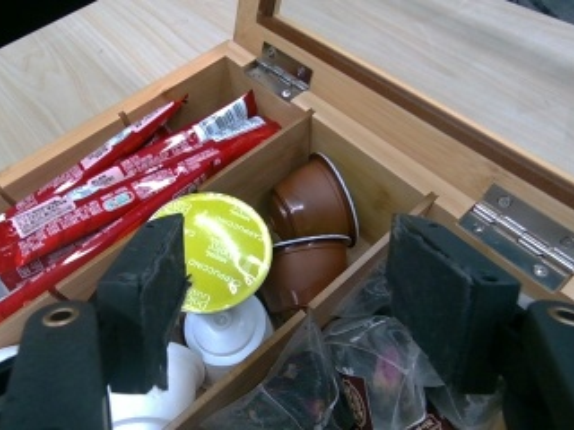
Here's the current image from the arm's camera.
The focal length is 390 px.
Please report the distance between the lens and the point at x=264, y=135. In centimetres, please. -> Depth: 20.3 centimetres.
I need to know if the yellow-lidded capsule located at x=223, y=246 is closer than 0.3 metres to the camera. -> yes
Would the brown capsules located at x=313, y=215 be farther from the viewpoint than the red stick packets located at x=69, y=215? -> yes
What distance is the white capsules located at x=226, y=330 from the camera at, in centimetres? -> Roughly 16.4 centimetres from the viewpoint.
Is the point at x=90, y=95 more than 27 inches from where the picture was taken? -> no
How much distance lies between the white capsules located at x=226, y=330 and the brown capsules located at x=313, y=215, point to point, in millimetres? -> It's about 66 millimetres.
